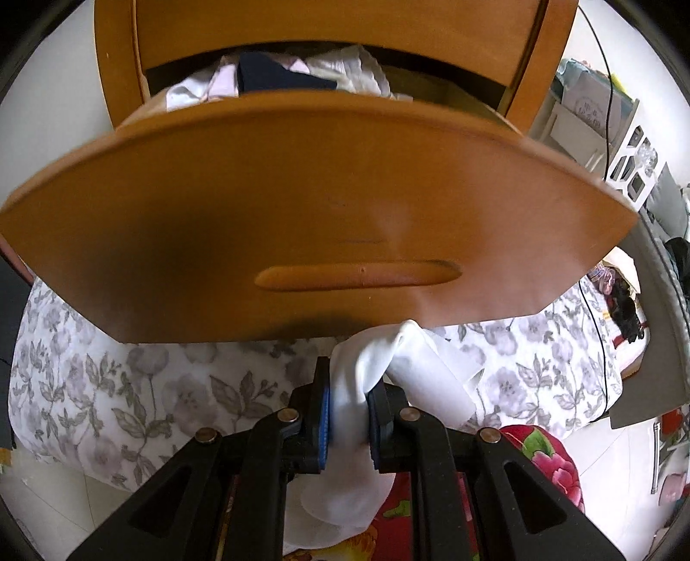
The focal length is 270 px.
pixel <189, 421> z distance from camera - 23.7cm
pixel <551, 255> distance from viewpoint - 12.3cm
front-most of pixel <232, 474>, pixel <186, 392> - pixel <232, 474>
